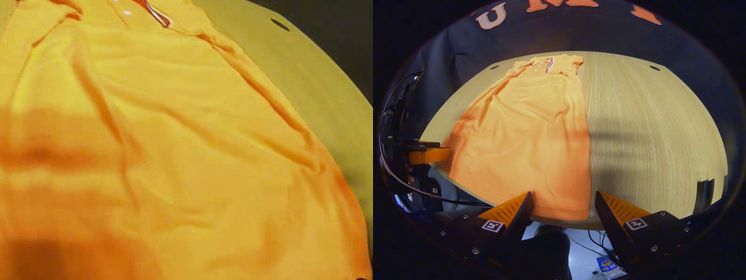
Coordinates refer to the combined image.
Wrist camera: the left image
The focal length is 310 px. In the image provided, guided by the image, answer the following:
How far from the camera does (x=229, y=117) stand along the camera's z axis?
0.278 meters

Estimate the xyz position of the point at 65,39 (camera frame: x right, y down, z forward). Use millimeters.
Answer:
(-104, -114, 265)

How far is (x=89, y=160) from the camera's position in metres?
0.180

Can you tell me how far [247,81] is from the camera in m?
0.347

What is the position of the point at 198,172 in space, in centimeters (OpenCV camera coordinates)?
(0.9, 2.5, 21.4)

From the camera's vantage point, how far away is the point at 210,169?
0.727 feet

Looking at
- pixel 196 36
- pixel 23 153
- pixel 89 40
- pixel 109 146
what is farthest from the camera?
pixel 196 36

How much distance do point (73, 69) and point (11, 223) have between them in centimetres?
15.8

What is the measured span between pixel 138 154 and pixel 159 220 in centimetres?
5.2

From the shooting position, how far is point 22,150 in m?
0.165

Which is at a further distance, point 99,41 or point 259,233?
point 99,41

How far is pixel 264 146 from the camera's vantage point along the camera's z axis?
27.3cm

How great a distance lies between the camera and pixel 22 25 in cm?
26.2

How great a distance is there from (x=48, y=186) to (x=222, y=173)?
0.412 ft

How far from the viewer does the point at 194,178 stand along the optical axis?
0.685 feet

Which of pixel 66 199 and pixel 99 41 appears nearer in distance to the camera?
pixel 66 199

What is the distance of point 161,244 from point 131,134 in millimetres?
88
